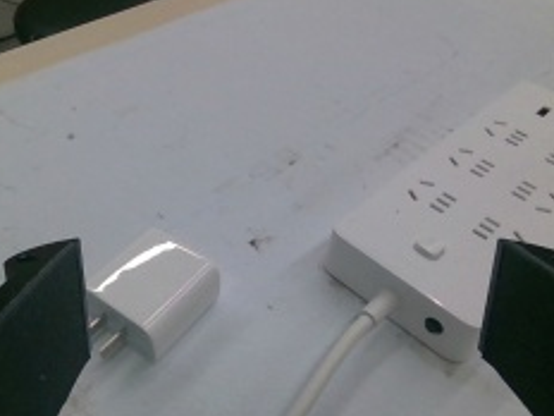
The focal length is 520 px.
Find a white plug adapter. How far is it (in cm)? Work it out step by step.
Location: (151, 292)
Edge pixels: (107, 336), (189, 249)
Apparent span = sqrt((189 - 107)^2 + (336 - 249)^2) = 120 px
True span: about 5.7 cm
Distance from the camera = focal length * true span / apparent span = 520 * 5.7 / 120 = 24.7 cm
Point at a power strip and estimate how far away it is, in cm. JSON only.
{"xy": [514, 175], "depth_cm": 28.8}
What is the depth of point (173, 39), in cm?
45.4
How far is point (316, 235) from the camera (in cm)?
29.6
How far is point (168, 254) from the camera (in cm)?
24.8
